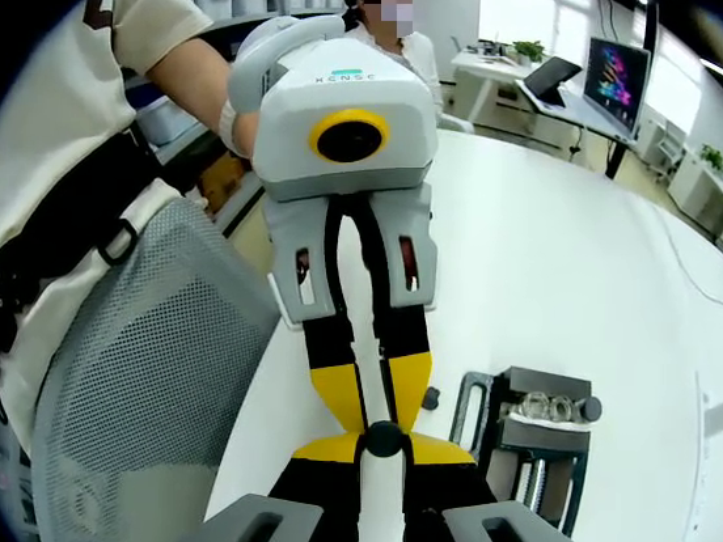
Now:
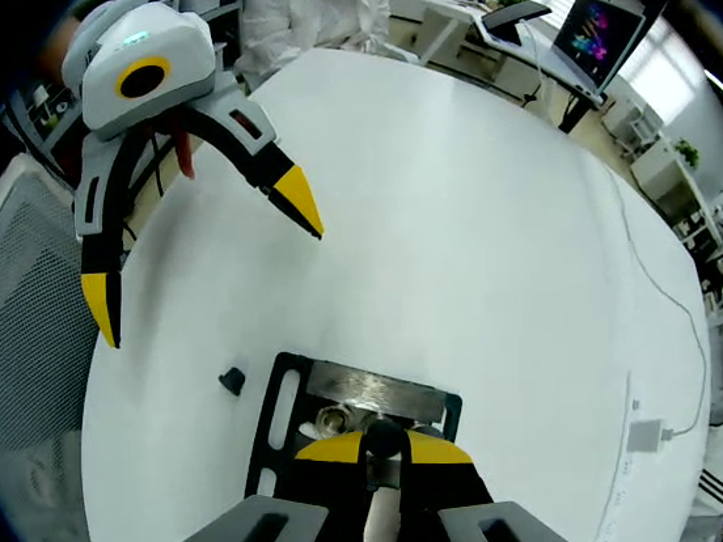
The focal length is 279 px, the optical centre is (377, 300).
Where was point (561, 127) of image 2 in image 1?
[607, 174]
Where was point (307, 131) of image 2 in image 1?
[434, 204]
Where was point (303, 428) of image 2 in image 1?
[512, 415]
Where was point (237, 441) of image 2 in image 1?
hidden
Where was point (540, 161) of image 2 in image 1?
[600, 211]
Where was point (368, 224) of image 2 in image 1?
[504, 276]
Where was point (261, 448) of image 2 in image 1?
hidden
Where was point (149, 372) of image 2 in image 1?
hidden
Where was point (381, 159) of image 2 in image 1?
[497, 225]
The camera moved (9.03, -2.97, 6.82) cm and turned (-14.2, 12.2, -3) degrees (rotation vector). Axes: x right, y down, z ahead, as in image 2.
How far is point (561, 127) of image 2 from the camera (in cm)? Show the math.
Match in image 1: (607, 174)
Lens distortion: too large to triangulate
Depth by eye ≈ 51.8 cm
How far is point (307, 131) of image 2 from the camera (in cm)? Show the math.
Match in image 1: (434, 204)
Lens distortion: too large to triangulate
Depth by eye ≈ 25.6 cm
